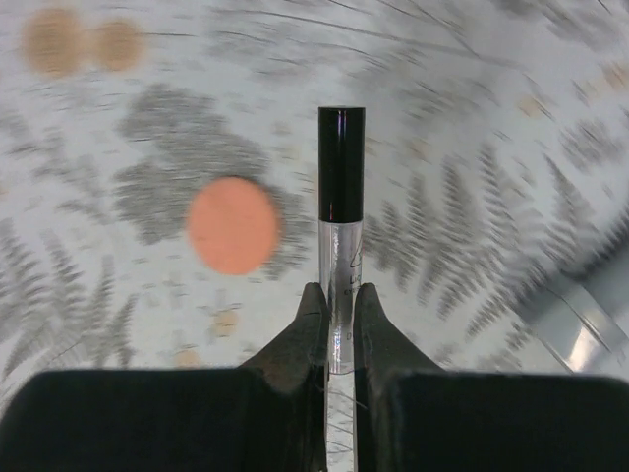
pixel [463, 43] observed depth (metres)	0.21
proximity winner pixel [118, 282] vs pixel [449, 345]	pixel [449, 345]
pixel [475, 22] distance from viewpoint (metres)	0.20
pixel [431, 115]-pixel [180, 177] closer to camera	pixel [431, 115]
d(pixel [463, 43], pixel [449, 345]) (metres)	0.15
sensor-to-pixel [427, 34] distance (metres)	0.21
